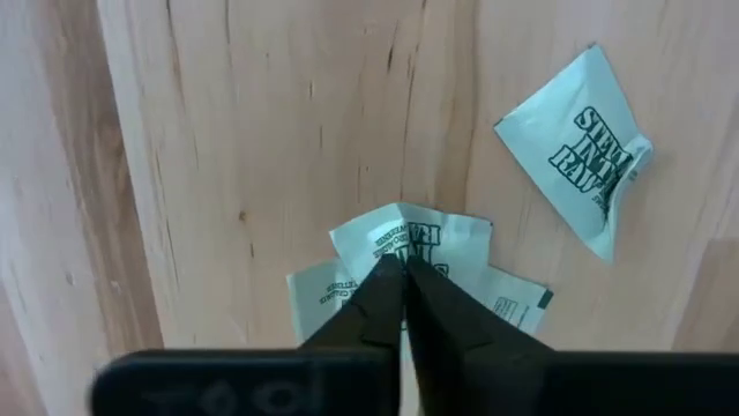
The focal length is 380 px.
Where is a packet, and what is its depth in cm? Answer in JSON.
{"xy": [579, 145], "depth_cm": 11.4}
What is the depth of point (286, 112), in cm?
10.8
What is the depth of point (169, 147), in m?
0.109
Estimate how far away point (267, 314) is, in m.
0.130
